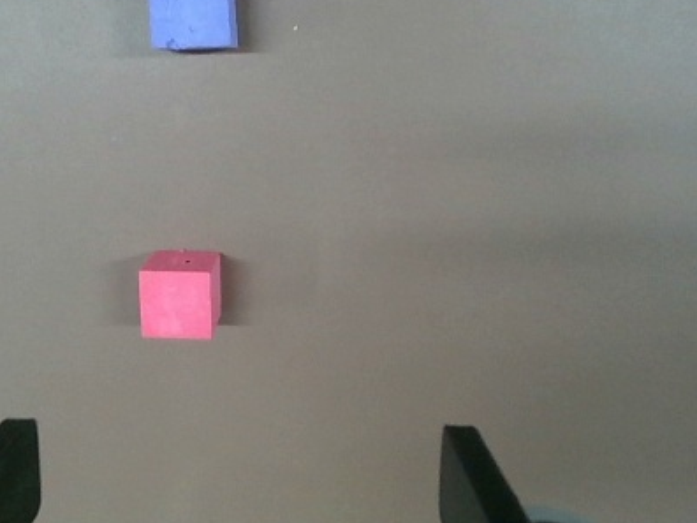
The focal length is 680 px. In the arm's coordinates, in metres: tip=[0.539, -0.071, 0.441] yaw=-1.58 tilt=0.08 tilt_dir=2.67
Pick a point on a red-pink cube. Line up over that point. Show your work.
Red-pink cube: pixel (178, 282)
Going straight down, the gripper lands at: (290, 196)
Gap right in the picture ≈ -0.091 m
Gap up in the picture ≈ -0.062 m
Picture right, in the arm's axes = (cos(yaw), sin(yaw)) = (cos(-1.58), sin(-1.58)) = (-0.009, -1.000)
Picture up, in the arm's axes = (-sin(yaw), cos(yaw)) = (1.000, -0.009)
Move = gap right · picture right + gap up · picture up = -0.091 · (-0.009, -1.000) + (-0.062) · (1.000, -0.009) = (-0.061, 0.092) m
Goal = tip + move = (0.539, -0.071) + (-0.061, 0.092) = (0.478, 0.021) m
Distance to move = √((-0.061)² + 0.092²) = 0.110 m
Lined up to begin with (within 0.02 m)? 0.110 ≥ 0.02, so no
